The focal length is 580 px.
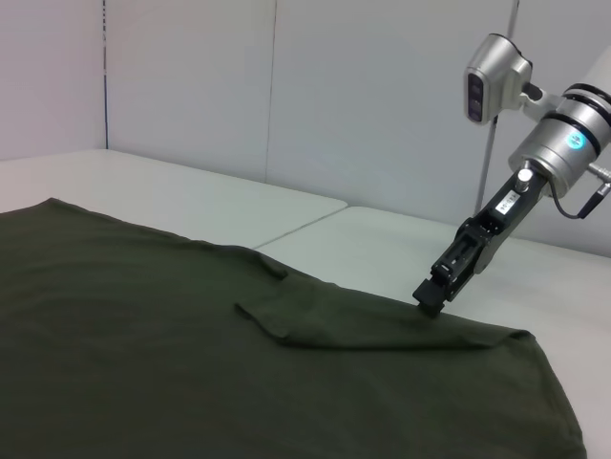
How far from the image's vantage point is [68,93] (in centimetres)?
109.6

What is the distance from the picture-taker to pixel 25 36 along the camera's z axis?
1.00 metres

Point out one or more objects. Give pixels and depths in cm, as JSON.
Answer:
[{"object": "shirt", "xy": [191, 362], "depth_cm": 44.6}]

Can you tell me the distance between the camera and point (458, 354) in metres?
0.49

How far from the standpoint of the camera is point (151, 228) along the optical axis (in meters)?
0.73

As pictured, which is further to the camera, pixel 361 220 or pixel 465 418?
pixel 361 220

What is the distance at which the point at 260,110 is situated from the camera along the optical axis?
1.02 m

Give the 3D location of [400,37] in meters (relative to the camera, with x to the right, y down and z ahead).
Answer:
(0.152, -0.292, 0.873)

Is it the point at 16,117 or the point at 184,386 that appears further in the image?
the point at 16,117

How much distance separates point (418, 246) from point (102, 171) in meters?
0.56

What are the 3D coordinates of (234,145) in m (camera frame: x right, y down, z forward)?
(-0.117, -0.160, 1.061)

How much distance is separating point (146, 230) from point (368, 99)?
1.363 feet

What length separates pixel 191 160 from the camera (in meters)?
1.11

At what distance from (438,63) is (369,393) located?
58.3 centimetres

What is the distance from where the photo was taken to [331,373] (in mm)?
448

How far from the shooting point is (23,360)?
0.43 m

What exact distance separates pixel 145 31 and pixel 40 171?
0.33 m

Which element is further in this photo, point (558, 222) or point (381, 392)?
point (558, 222)
